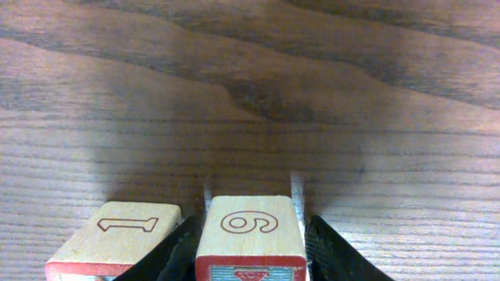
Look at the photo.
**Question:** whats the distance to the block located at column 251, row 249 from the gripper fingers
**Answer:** Distance is 2.5 centimetres.

